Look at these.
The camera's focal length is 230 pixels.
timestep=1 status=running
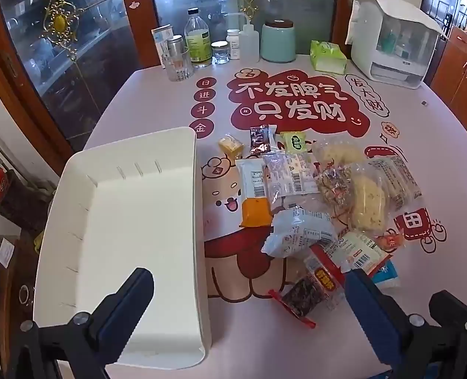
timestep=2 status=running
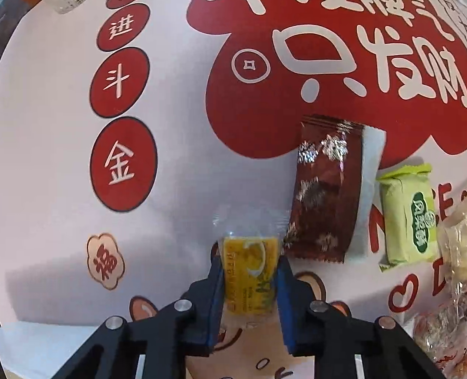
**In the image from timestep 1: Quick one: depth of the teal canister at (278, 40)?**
562mm.

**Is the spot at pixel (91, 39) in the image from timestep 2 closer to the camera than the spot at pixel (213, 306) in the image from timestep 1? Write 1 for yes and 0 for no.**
1

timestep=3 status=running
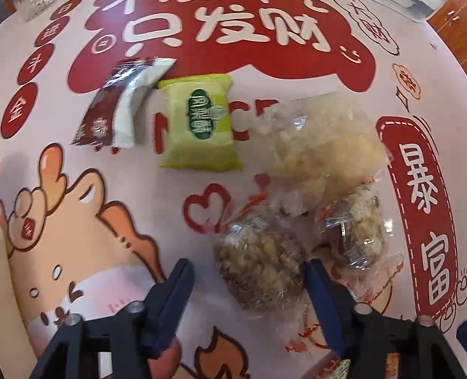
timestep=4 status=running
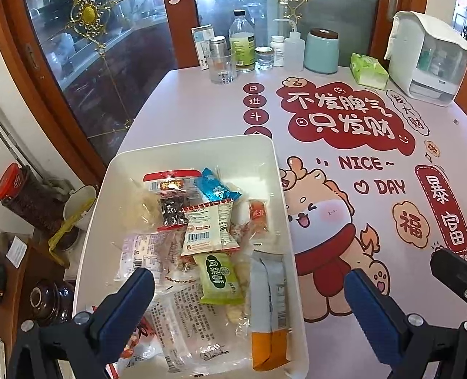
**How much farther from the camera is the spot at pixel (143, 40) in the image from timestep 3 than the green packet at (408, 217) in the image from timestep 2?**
59mm.

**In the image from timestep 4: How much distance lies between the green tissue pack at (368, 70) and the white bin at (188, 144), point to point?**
578mm.

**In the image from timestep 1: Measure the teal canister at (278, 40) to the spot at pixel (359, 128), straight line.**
364mm.

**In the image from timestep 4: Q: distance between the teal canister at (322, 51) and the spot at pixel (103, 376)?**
741mm.

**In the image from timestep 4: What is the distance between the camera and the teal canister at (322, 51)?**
543mm.

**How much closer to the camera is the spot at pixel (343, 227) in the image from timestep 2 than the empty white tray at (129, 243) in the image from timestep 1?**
217mm.

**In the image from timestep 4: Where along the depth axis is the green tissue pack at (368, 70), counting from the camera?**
517mm.

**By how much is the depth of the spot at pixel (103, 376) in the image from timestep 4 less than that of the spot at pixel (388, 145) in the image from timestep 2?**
85mm.

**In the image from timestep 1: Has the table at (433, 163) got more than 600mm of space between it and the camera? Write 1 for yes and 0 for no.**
0

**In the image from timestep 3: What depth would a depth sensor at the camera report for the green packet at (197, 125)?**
127mm.

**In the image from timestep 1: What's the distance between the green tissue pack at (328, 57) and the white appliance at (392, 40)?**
225mm.

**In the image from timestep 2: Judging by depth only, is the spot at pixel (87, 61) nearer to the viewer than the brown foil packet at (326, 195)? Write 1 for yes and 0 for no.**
0

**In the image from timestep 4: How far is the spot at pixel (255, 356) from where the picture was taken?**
179mm.

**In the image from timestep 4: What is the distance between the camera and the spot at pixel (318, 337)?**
220mm.

